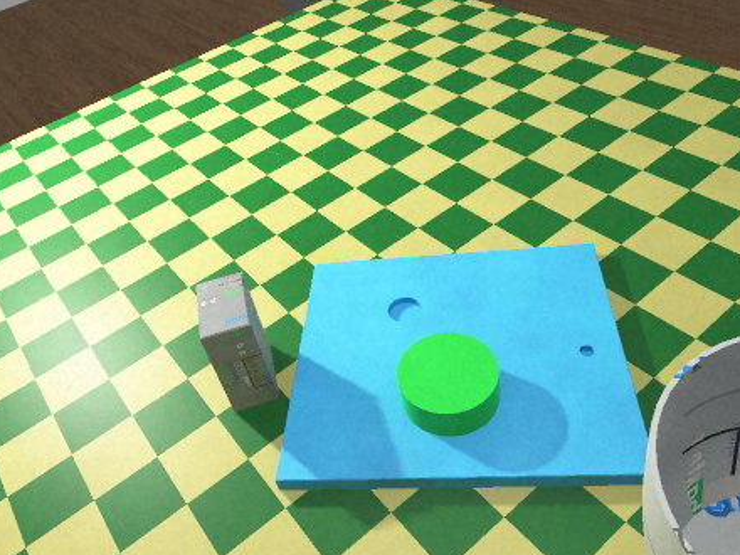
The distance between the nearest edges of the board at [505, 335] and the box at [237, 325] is 0.4 inches.
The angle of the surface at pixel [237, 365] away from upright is 0°.
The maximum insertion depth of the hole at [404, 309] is 0.2 inches.
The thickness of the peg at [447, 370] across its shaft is 2.1 inches.
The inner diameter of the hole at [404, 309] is 0.8 inches.
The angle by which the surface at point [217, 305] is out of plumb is 90°.
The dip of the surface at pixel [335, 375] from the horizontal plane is 0°.
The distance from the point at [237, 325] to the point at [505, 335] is 5.9 inches.
